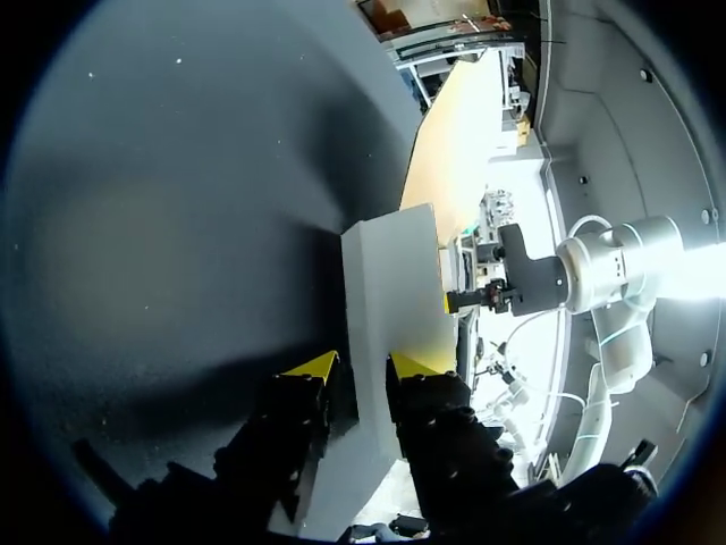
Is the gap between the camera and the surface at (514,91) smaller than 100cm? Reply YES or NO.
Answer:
NO
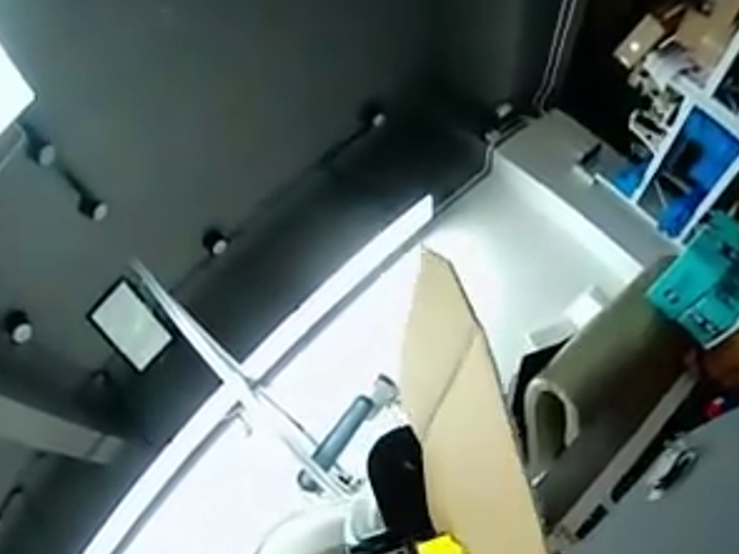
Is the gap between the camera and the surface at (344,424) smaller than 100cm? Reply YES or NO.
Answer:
NO
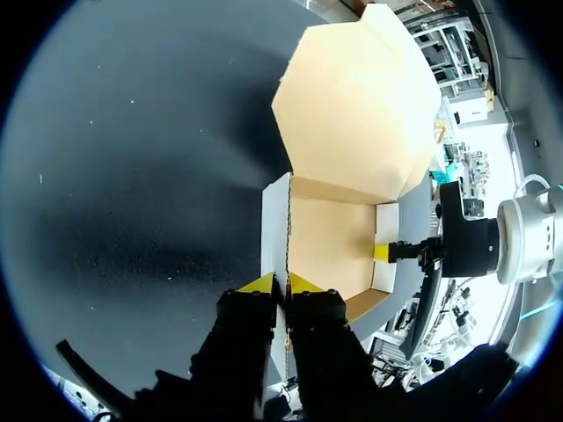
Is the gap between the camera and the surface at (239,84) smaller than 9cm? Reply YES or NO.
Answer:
NO
